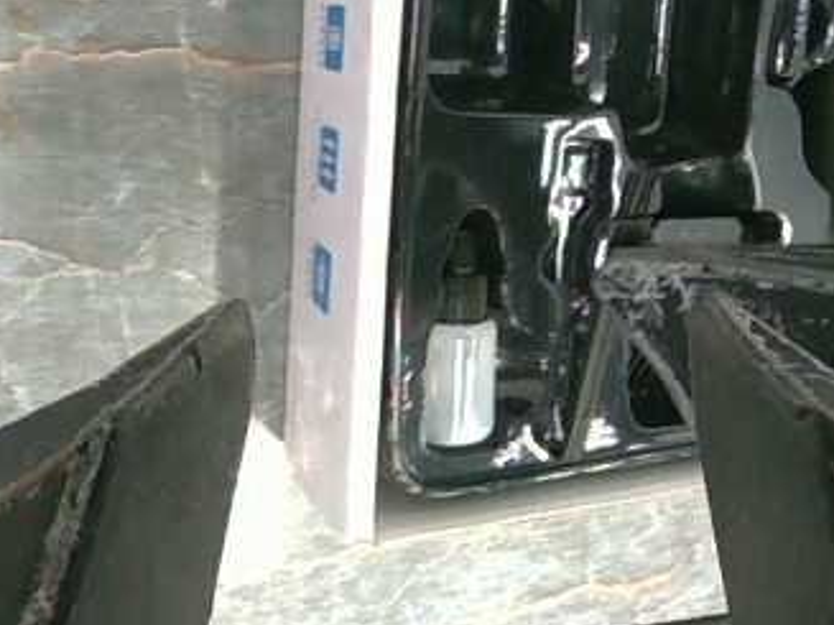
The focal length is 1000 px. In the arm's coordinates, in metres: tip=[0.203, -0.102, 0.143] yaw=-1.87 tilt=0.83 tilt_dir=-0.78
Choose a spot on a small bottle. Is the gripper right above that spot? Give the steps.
Small bottle: pixel (457, 376)
Spot straight below the gripper: (246, 197)
Offset right in the image ≈ 0.039 m
Offset up in the image ≈ -0.040 m
Image right, in the arm's axes = (cos(yaw), sin(yaw)) = (cos(-1.87), sin(-1.87)) = (-0.295, -0.956)
Image up, in the arm's axes = (-sin(yaw), cos(yaw)) = (0.956, -0.295)
Move = offset right * image right + offset up * image up = 0.039 * (-0.295, -0.956) + (-0.040) * (0.956, -0.295) = (-0.050, -0.025) m
Goal = tip + move = (0.203, -0.102) + (-0.050, -0.025) = (0.153, -0.127) m
Length of the move = sqrt((-0.050)^2 + (-0.025)^2) = 0.056 m
Lined up (within 0.02 m)? 0.056 >= 0.02, so no
